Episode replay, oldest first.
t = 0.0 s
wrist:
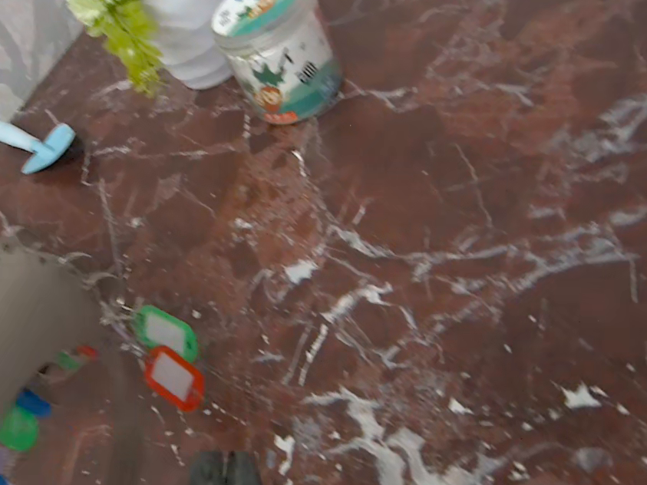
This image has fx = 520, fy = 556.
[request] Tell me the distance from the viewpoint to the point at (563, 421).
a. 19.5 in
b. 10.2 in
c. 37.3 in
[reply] b
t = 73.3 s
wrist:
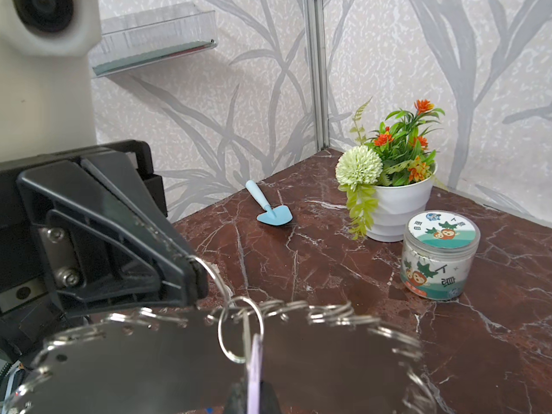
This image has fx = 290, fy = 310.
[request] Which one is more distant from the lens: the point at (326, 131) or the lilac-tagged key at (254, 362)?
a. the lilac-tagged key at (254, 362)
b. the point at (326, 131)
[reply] b
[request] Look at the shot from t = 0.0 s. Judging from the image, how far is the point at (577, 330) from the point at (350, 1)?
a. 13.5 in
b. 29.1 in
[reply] a
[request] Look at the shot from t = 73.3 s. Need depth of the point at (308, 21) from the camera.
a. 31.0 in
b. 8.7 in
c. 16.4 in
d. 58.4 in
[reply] a
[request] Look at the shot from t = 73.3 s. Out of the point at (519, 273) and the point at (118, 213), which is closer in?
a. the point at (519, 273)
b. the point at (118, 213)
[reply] b
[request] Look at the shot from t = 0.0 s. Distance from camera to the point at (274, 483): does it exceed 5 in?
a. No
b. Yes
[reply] b
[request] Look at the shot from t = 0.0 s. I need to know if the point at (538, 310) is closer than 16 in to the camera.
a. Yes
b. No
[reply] a
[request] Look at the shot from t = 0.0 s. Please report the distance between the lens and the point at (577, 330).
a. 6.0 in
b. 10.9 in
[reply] b
